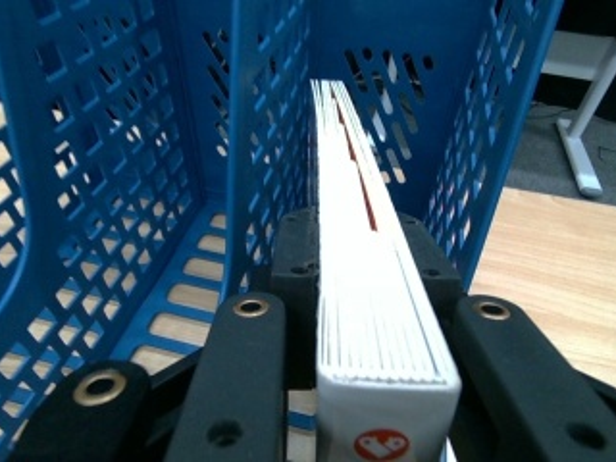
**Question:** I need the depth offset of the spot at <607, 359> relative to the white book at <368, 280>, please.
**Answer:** 17.3 cm

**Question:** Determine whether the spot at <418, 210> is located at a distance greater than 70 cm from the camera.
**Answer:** no

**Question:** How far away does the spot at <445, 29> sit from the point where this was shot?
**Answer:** 20.9 cm

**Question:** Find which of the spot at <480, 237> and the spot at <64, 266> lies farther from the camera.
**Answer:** the spot at <64, 266>

